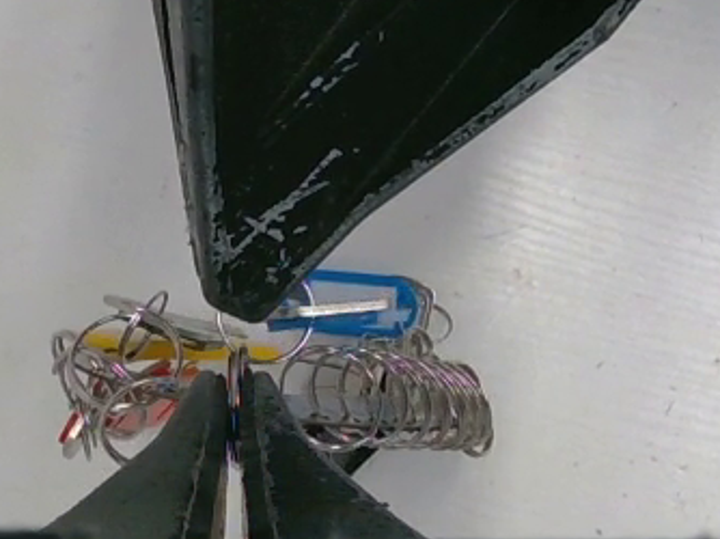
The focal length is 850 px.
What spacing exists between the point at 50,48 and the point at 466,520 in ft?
0.766

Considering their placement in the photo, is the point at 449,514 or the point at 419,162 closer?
the point at 419,162

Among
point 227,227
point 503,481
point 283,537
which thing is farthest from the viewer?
point 503,481

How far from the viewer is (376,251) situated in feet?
0.993

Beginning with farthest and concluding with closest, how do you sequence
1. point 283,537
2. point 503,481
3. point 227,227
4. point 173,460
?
point 503,481
point 227,227
point 173,460
point 283,537

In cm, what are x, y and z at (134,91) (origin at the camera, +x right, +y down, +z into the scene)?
(-8.5, -6.8, 31.3)

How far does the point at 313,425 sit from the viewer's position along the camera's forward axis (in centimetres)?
29.7

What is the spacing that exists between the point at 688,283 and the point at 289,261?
193mm

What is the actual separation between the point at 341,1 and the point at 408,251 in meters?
0.188

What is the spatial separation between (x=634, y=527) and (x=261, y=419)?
0.703 feet

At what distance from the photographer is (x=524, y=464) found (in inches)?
11.61

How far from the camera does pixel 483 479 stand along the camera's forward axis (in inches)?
11.63

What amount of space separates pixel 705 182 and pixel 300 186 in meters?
0.204

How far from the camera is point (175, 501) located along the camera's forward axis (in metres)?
0.086

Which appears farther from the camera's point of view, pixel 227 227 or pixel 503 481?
pixel 503 481

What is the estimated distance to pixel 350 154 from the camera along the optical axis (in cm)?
13.3

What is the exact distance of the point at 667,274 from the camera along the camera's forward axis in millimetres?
295

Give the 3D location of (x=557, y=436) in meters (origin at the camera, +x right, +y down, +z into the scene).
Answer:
(0.065, 0.056, 0.295)

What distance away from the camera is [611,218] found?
29.7cm

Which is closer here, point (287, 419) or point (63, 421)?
point (287, 419)

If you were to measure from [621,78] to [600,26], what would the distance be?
0.618 feet

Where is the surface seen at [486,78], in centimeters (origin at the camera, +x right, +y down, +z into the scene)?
(1.8, -2.8, 12.8)

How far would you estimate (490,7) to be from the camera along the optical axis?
0.404 feet
